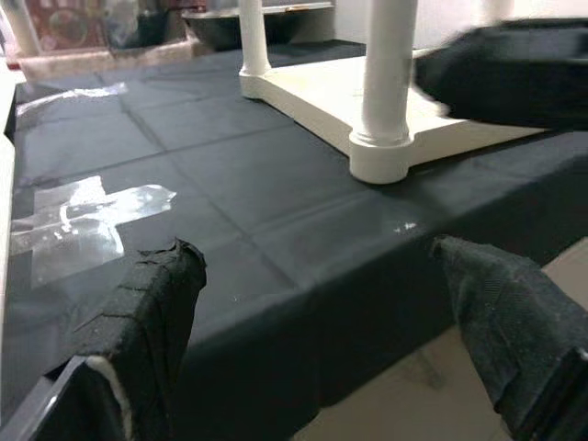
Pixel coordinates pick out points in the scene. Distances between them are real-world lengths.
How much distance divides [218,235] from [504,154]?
286 mm

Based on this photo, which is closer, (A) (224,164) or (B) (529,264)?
(B) (529,264)

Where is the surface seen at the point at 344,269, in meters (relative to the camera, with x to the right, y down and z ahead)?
(0.030, 0.029, 0.234)

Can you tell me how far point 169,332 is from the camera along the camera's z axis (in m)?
0.077

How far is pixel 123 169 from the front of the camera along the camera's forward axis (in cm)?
37.5

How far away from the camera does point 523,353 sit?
0.068 metres

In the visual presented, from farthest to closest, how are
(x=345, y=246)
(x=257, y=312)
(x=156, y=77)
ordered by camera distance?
(x=156, y=77) → (x=345, y=246) → (x=257, y=312)

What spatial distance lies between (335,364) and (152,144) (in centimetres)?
32.1

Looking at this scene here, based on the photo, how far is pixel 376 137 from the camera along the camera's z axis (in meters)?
0.316

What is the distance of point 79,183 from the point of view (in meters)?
0.353

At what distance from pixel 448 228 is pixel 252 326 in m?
0.160

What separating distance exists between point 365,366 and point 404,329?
0.131 ft

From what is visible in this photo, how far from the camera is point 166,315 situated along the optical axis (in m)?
0.075

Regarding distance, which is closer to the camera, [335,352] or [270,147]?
[335,352]

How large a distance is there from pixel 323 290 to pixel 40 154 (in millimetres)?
379

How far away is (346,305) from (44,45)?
1221 millimetres

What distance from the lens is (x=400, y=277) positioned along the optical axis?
0.251 metres

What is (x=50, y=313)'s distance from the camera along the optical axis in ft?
0.702

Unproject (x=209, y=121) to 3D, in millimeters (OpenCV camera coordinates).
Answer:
(-113, -131, 486)

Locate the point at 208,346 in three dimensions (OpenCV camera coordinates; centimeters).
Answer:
(-4.5, 6.3, 19.1)

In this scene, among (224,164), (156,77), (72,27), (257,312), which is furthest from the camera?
(72,27)

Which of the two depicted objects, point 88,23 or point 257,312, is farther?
point 88,23

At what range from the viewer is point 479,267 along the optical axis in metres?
0.083
